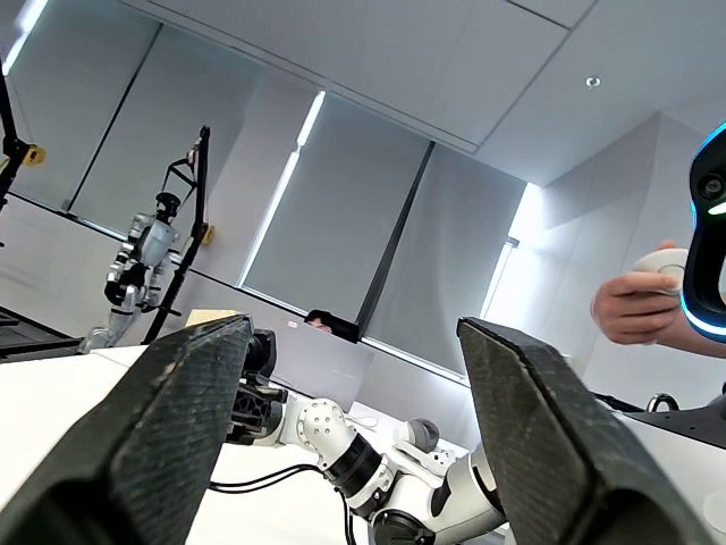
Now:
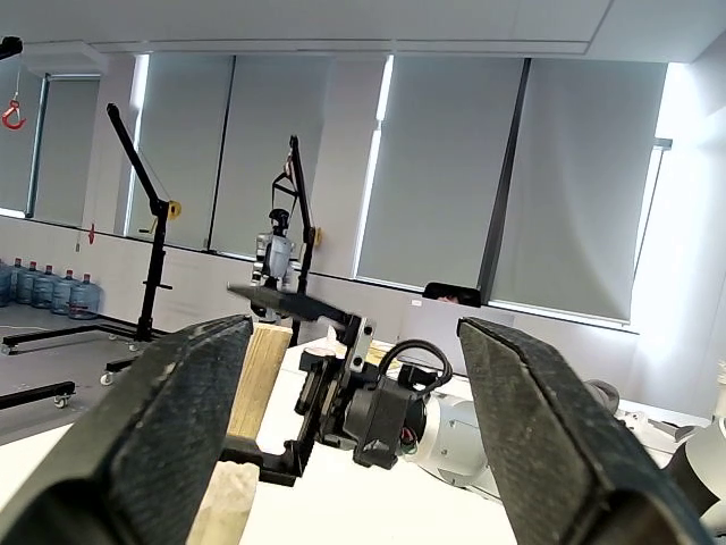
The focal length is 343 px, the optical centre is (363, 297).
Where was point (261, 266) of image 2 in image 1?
[131, 248]
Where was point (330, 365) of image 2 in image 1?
moved
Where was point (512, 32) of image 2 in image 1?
[425, 116]
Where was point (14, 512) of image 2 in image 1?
on the gripper
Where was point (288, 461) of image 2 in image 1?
moved
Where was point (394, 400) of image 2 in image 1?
hidden
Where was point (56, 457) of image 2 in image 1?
on the gripper
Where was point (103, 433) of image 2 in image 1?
on the gripper
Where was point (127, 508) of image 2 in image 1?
on the gripper
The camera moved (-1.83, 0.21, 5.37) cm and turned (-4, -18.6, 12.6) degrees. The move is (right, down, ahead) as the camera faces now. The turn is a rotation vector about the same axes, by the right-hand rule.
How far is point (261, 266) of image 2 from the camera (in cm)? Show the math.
Match in image 1: (131, 248)
Lens distortion: small
With the camera's turn undone = (131, 248) rotated by (4, 18.6, -12.6) degrees = (260, 266)
Shift in x = 260 - 261 = -1 px, too small to triangulate
Estimated depth: about 199.3 cm
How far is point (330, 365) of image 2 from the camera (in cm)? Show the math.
Match in image 1: it moved, so can't triangulate
Estimated depth: about 22.9 cm
